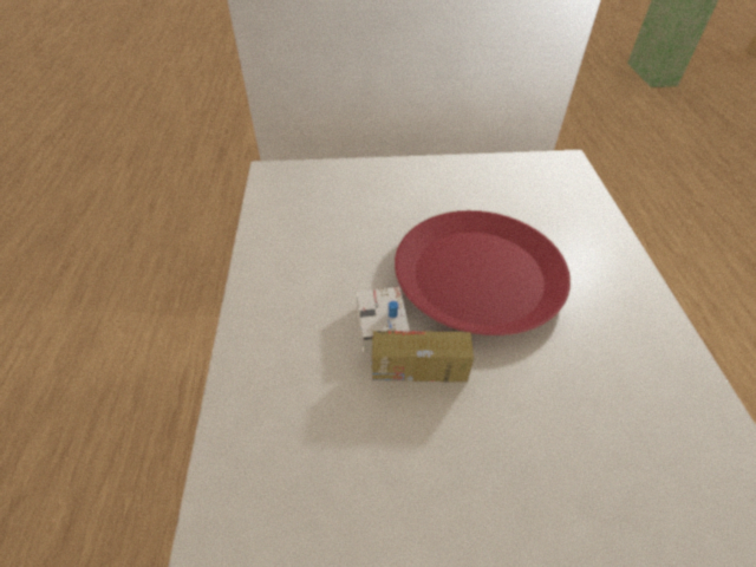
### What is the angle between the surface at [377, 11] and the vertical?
Approximately 0°

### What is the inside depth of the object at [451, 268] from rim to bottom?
Approximately 19 mm

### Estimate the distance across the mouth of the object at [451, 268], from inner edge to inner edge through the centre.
Approximately 226 mm

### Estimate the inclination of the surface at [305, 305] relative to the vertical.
Approximately 90°

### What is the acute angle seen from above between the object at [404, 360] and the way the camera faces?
Approximately 89°

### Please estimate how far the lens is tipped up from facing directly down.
Approximately 42°

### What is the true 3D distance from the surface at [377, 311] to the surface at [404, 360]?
Approximately 84 mm

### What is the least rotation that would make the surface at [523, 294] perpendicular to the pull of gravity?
Approximately 0°

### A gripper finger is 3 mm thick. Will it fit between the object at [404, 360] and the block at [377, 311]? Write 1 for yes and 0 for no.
1

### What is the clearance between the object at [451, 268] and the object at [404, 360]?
Approximately 18 mm

